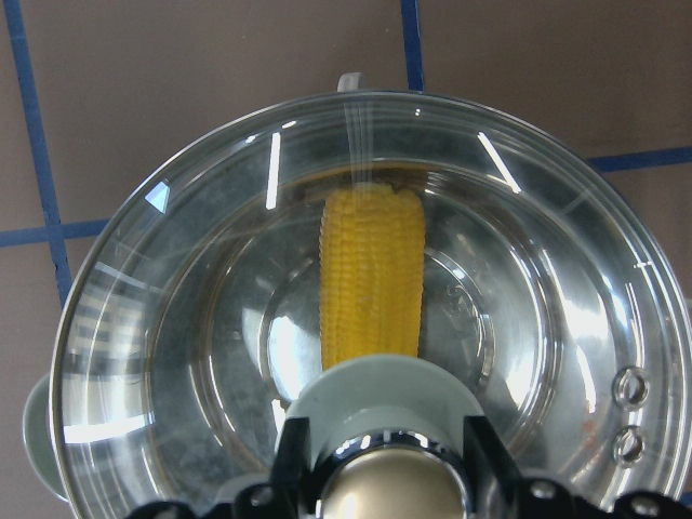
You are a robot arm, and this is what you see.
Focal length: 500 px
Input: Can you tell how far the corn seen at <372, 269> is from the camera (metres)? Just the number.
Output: 0.229
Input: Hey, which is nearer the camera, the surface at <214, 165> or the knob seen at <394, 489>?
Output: knob seen at <394, 489>
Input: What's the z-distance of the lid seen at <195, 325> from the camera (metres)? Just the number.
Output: 0.242
